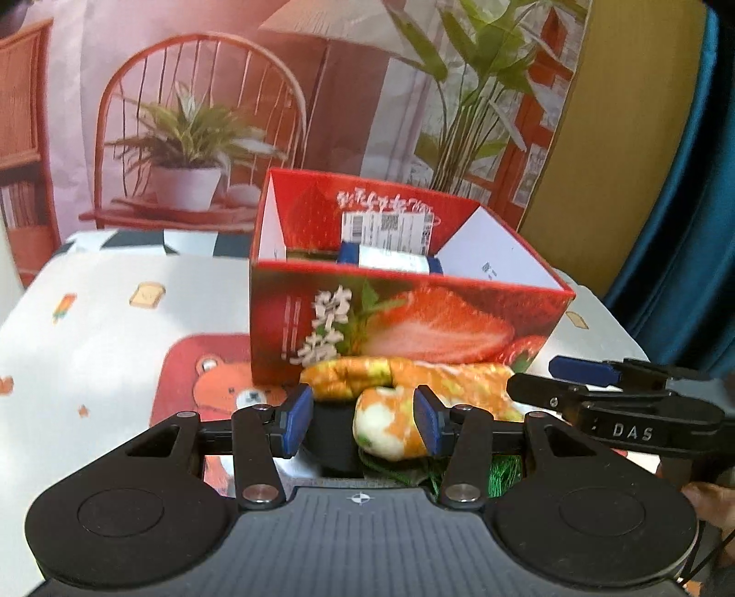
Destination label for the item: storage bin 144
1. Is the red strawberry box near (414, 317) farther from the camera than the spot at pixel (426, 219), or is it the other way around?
spot at pixel (426, 219)
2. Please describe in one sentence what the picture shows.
A black gripper with blue-tipped jaws is in front of an open red box with strawberry images, which rests on patterned fabric on a table before a printed backdrop of plants and a chair.
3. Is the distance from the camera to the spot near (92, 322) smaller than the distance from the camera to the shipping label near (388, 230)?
Yep.
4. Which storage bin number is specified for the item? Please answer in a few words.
Storage bin 144
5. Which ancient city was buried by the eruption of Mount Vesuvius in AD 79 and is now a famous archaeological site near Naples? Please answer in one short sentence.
The city was Pompeii.
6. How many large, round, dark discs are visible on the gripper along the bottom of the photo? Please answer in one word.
Two
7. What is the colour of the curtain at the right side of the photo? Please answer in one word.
Blue
